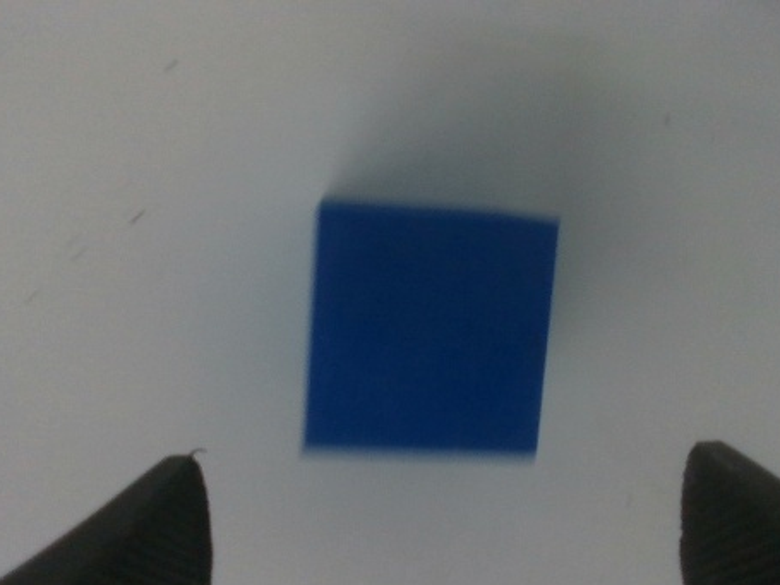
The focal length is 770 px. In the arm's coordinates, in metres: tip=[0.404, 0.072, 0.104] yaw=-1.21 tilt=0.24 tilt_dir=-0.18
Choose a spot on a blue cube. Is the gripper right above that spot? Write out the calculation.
Blue cube: pixel (431, 330)
Going straight down, the gripper lands at: (417, 416)
Gap right in the image ≈ 0.004 m
Gap up in the image ≈ 0.018 m
Image right, in the arm's axes = (cos(yaw), sin(yaw)) = (cos(-1.21), sin(-1.21)) = (0.353, -0.936)
Image up, in the arm's axes = (-sin(yaw), cos(yaw)) = (0.936, 0.353)
Move = gap right · image right + gap up · image up = 0.004 · (0.353, -0.936) + 0.018 · (0.936, 0.353) = (0.018, 0.003) m
Goal = tip + move = (0.404, 0.072) + (0.018, 0.003) = (0.422, 0.075) m
Length of the move = √(0.018² + 0.003²) = 0.018 m
Lined up (within 0.02 m)? 0.018 < 0.02, so yes
